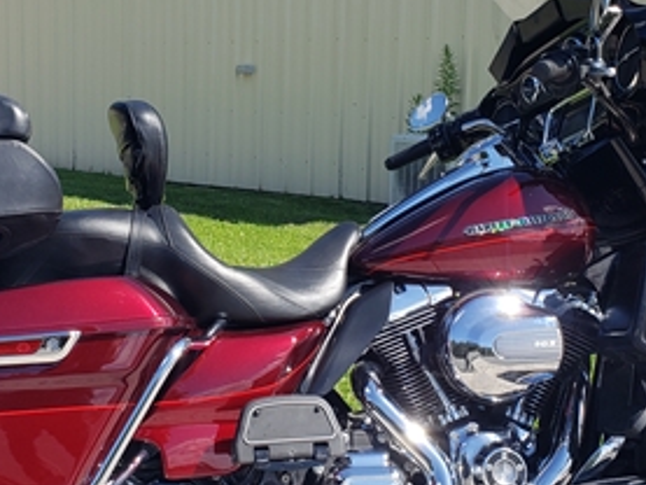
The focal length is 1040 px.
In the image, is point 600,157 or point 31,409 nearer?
point 31,409

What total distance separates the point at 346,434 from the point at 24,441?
72 centimetres

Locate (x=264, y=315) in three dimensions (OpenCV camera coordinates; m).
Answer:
(-0.13, 0.17, 2.38)

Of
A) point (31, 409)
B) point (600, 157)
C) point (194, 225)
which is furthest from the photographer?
point (194, 225)

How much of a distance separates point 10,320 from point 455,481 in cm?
107

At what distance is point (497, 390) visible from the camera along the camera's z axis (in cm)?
247

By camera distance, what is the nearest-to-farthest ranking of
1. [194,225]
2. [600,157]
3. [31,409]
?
[31,409]
[600,157]
[194,225]

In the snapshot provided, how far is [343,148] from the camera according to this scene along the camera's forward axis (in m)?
9.61

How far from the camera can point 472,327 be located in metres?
2.43

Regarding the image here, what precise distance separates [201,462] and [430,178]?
3.52ft

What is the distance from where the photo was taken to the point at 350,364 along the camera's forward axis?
2447 mm

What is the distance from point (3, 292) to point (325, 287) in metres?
0.73

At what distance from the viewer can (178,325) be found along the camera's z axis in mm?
2330

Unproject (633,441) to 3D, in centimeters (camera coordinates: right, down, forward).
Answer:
(76, 48, 261)

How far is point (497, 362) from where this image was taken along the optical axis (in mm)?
2425

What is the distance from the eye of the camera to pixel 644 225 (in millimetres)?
2656

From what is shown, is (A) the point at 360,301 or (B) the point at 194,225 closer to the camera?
(A) the point at 360,301

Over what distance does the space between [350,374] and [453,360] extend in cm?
25

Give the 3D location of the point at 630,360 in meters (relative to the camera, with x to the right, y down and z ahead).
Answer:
(0.73, 0.28, 2.53)

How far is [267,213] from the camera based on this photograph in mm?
8730

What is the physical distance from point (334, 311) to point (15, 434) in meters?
0.78

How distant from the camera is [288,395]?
2402 millimetres

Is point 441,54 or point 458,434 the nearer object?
point 458,434
